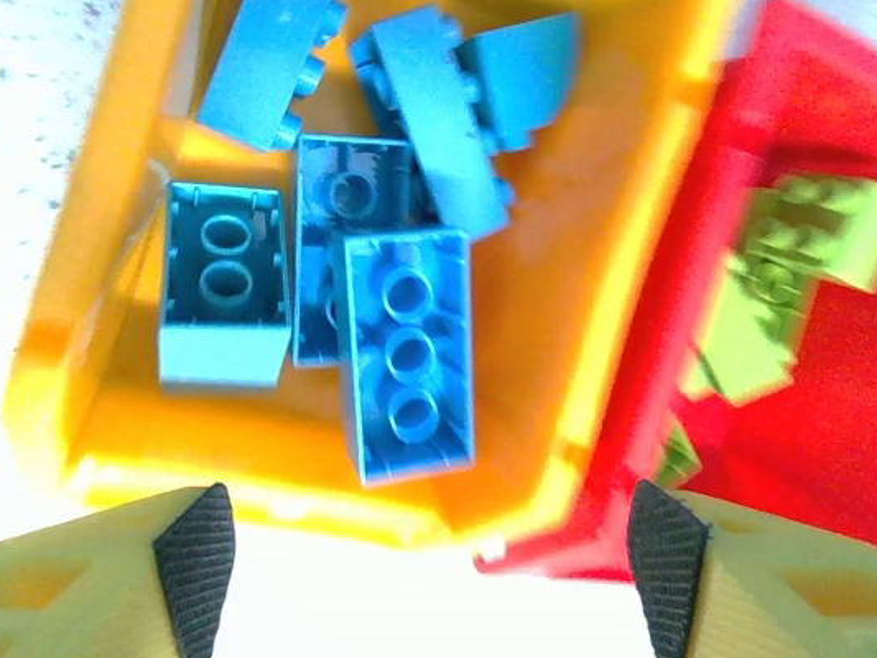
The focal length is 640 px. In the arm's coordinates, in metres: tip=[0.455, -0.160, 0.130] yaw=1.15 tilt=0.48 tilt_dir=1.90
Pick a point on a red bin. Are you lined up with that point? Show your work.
Red bin: pixel (869, 436)
Spot straight below the gripper: (315, 360)
Error right in the picture: about 0.180 m
Error up in the picture: about -0.035 m
Picture right, in the arm's axes = (cos(yaw), sin(yaw)) = (cos(1.15), sin(1.15)) = (0.408, 0.913)
Picture up, in the arm's axes = (-sin(yaw), cos(yaw)) = (-0.913, 0.408)
Move = error right * picture right + error up * picture up = 0.180 * (0.408, 0.913) + (-0.035) * (-0.913, 0.408) = (0.105, 0.150) m
Target = tip + move = (0.455, -0.160) + (0.105, 0.150) = (0.560, -0.010) m
Length of the move = sqrt(0.105^2 + 0.150^2) = 0.183 m
Lined up (within 0.02 m)? 0.183 >= 0.02, so no
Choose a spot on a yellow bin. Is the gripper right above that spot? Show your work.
Yellow bin: pixel (589, 339)
Spot straight below the gripper: (315, 360)
Error right in the picture: about 0.057 m
Error up in the picture: about 0.012 m
Picture right, in the arm's axes = (cos(yaw), sin(yaw)) = (cos(1.15), sin(1.15)) = (0.408, 0.913)
Picture up, in the arm's axes = (-sin(yaw), cos(yaw)) = (-0.913, 0.408)
Move = error right * picture right + error up * picture up = 0.057 * (0.408, 0.913) + 0.012 * (-0.913, 0.408) = (0.012, 0.057) m
Target = tip + move = (0.455, -0.160) + (0.012, 0.057) = (0.467, -0.103) m
Length of the move = sqrt(0.012^2 + 0.057^2) = 0.058 m
Lined up (within 0.02 m)? 0.058 >= 0.02, so no
